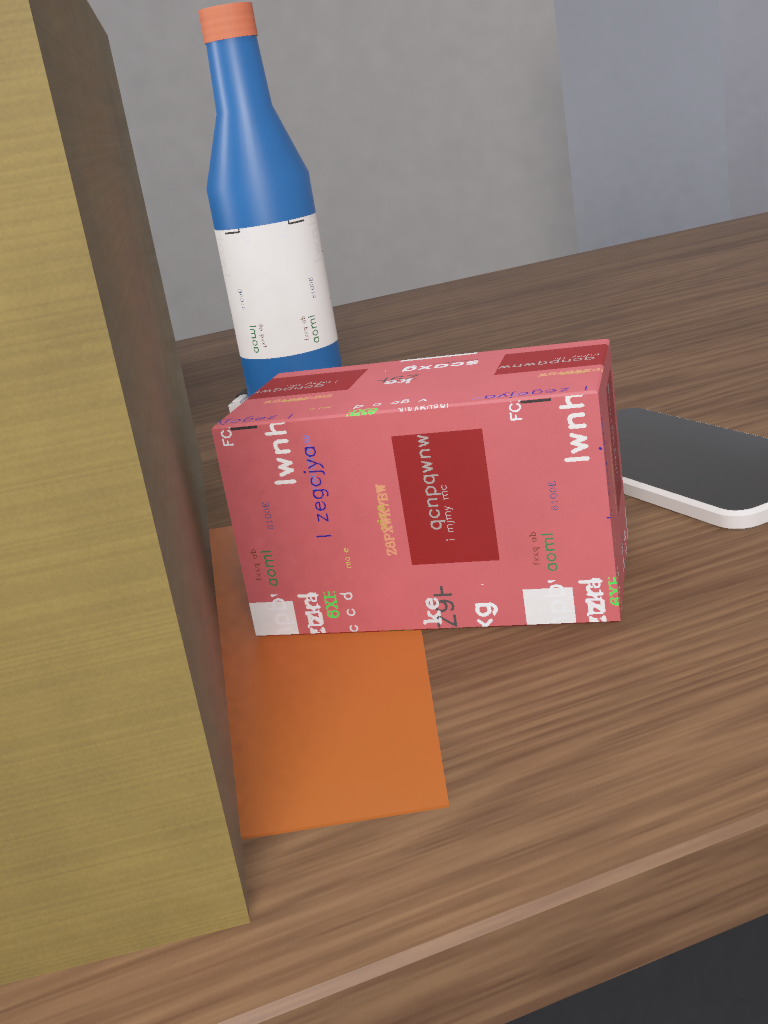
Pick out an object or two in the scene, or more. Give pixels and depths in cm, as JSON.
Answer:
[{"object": "box", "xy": [430, 493], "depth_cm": 36.8}, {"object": "bottle", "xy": [263, 213], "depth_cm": 64.1}]

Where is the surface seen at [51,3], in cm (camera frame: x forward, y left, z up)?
(24.7, 7.1, 10.9)

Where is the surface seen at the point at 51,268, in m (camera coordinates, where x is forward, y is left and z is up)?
(0.210, 0.061, 0.045)

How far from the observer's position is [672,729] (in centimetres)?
30.8

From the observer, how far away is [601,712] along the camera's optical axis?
322 millimetres

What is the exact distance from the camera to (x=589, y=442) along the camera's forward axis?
35.0cm

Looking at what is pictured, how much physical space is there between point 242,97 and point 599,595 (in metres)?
0.397

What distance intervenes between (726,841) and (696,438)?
0.274 m

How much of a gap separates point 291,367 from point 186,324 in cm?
352.0

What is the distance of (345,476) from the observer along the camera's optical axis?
37.3 centimetres

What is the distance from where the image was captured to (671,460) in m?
0.487

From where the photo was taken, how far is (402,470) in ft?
1.205

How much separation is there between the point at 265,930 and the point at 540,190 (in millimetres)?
3313

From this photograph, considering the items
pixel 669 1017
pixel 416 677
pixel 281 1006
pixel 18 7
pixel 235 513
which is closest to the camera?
pixel 18 7

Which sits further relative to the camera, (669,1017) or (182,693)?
(669,1017)

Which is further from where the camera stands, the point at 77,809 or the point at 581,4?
the point at 581,4

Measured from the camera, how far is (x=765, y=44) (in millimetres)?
1642

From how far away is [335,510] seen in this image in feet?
1.240
